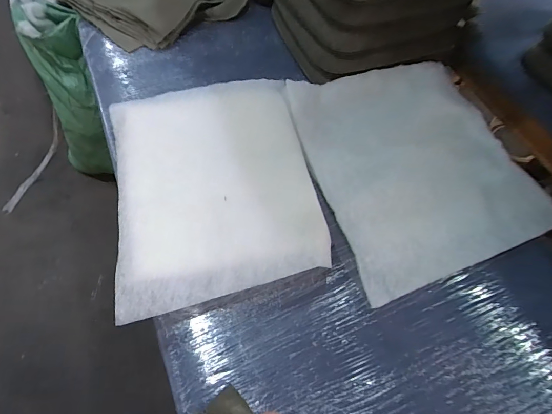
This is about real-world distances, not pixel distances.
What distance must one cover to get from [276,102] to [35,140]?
1.341 metres

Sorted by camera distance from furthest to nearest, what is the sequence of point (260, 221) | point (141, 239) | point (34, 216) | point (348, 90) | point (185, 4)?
point (34, 216) > point (185, 4) > point (348, 90) > point (260, 221) > point (141, 239)

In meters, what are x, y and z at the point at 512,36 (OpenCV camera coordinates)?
(0.661, -0.483, 1.000)

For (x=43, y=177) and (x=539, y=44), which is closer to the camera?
(x=539, y=44)

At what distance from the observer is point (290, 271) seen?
63.7cm

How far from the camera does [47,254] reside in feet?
4.142

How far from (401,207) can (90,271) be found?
3.862 ft

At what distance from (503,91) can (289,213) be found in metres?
0.718

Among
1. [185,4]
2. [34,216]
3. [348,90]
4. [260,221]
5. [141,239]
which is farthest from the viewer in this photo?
[34,216]

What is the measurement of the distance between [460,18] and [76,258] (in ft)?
5.055

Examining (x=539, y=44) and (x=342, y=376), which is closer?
(x=342, y=376)

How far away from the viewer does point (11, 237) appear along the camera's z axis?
127.1 cm

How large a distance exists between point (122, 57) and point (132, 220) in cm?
59.6

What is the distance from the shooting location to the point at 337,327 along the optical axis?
2.177 ft

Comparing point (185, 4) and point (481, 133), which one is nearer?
point (481, 133)

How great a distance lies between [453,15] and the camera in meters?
0.908

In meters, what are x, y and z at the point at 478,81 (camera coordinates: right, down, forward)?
(0.583, -0.365, 1.018)

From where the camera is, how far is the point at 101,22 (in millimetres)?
980

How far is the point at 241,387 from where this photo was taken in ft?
1.936

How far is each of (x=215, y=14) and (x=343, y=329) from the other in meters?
1.016

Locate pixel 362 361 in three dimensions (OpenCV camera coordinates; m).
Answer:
(0.161, 0.295, 0.640)

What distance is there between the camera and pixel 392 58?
911mm

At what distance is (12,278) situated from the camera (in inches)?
47.43
